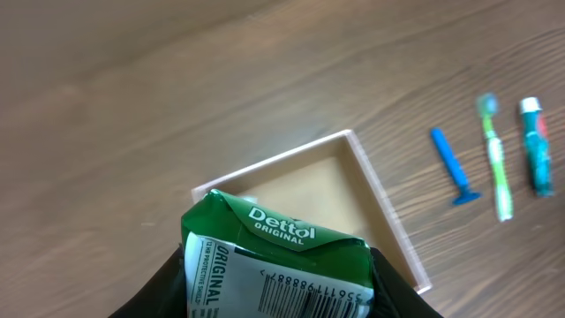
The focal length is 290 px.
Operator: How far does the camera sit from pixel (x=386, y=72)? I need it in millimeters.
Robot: About 468 mm from the camera.
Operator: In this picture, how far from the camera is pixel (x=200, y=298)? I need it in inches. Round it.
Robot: Roughly 3 in.
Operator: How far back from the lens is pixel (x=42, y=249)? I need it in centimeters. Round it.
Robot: Its depth is about 40 cm.
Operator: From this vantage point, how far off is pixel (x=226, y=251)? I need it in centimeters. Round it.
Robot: It's about 7 cm away.
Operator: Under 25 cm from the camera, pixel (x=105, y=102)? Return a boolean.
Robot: false
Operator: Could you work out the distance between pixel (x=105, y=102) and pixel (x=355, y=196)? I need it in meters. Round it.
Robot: Just about 0.42 m.
